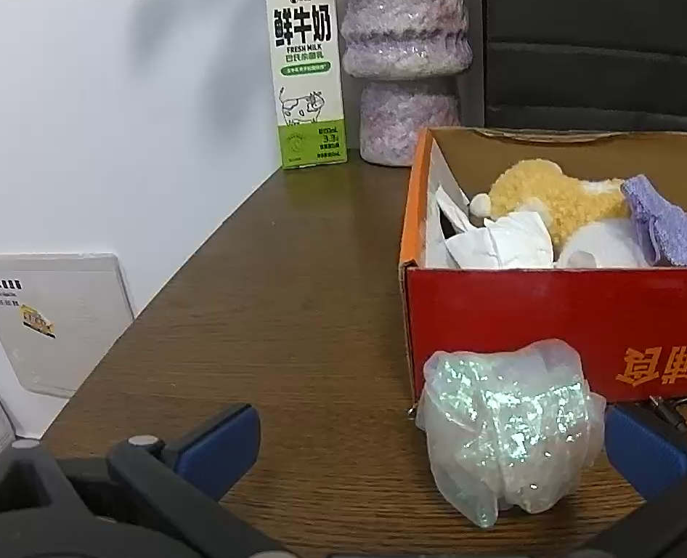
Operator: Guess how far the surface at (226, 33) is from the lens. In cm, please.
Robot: 64.9
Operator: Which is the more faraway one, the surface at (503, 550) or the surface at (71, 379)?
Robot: surface at (71, 379)
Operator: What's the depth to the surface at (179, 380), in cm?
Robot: 28.0
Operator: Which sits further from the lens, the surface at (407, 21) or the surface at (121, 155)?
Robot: surface at (121, 155)
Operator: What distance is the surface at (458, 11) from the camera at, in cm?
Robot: 48.8
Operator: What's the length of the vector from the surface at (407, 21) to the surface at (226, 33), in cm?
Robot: 28.8
